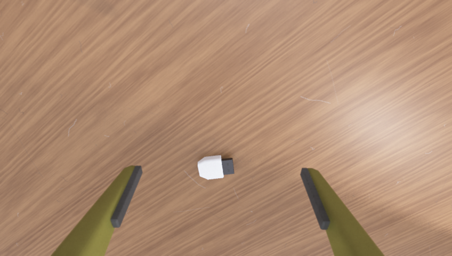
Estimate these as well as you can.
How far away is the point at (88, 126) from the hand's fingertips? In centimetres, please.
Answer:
Measured from the fingertips, the point at (88, 126) is 12.7 cm away.
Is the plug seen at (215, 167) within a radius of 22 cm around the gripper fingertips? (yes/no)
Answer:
Yes.
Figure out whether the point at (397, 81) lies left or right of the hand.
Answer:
The point at (397, 81) lies to the gripper's right.
